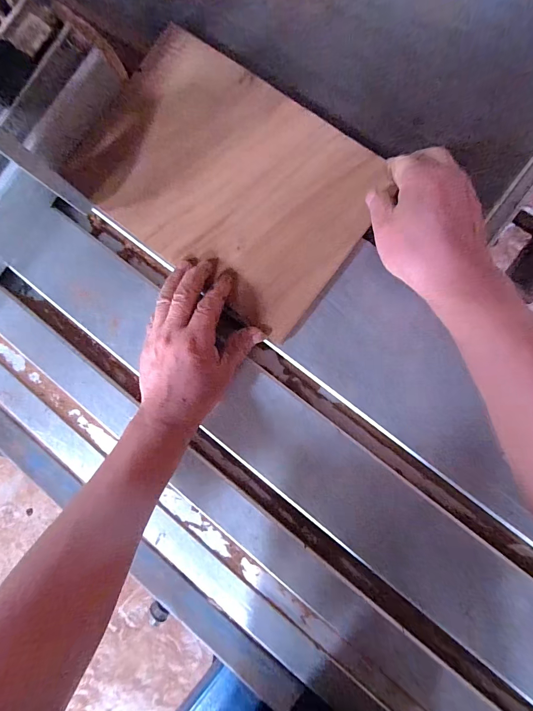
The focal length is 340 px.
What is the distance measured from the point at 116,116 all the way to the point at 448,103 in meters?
0.334

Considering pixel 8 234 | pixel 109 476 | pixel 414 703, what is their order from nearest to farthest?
pixel 109 476 → pixel 414 703 → pixel 8 234

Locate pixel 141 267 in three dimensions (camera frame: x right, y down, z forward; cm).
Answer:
(-14.2, -9.9, 38.5)

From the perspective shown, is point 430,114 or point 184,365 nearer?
point 184,365

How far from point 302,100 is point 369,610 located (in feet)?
1.637

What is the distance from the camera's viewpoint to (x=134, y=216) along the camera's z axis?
0.357m

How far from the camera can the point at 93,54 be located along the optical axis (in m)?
0.328

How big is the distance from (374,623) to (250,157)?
46.1cm

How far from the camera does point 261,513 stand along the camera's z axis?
0.332 metres

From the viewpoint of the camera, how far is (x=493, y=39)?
33.0cm

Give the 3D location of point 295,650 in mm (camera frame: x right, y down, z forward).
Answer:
(27, 277, 320)

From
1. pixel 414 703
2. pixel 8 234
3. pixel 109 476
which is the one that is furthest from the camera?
pixel 8 234

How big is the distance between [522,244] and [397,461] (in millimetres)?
263

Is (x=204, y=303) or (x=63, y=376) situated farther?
(x=63, y=376)

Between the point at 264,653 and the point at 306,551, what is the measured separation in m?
0.104

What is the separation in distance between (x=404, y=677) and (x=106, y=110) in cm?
61.7

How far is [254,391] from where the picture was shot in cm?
34.0

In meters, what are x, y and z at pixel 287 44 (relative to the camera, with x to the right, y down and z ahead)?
(0.022, -0.319, 0.349)

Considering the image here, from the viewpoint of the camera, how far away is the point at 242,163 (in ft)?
1.128

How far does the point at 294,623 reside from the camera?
322mm

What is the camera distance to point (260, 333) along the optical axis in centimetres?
32.8

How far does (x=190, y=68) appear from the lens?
35.4cm

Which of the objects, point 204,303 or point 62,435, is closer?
point 204,303
